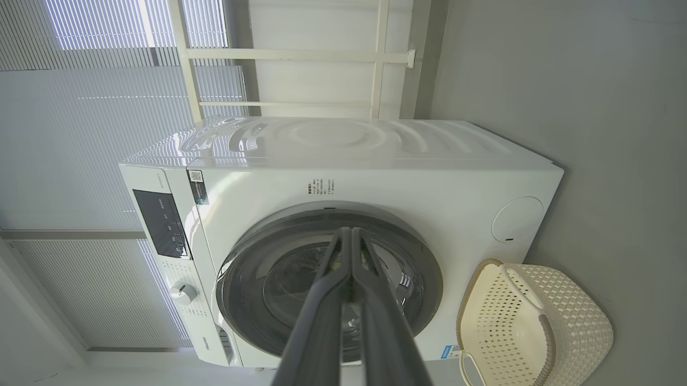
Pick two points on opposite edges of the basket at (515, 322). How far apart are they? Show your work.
True size ≈ 28.2 cm
Edge pixels: (457, 322), (609, 322)
Size in the image = 609 - 457 = 152 px
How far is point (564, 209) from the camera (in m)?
0.473
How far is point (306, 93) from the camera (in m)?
1.132
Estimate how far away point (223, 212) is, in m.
0.451
